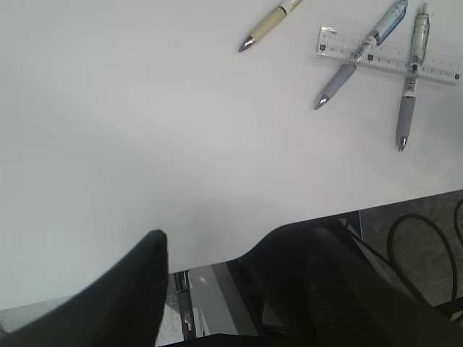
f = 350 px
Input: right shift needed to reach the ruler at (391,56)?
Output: Yes.
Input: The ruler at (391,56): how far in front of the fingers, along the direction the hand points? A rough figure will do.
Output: 28 centimetres more.
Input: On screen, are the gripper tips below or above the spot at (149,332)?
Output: The gripper tips appear above the spot at (149,332) in the image.
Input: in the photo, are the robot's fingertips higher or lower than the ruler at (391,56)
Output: In the photo, the robot's fingertips appear lower than the ruler at (391,56).
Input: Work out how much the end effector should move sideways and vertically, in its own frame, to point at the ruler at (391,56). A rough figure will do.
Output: Go 16 centimetres right and 4 centimetres up.
